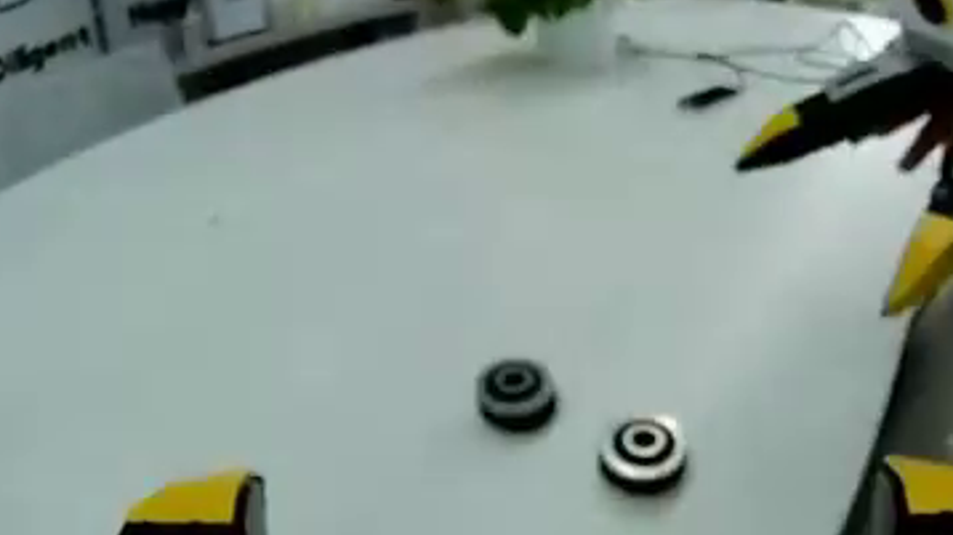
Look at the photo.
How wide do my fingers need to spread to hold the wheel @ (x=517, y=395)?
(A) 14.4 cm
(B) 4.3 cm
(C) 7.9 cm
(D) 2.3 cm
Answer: B
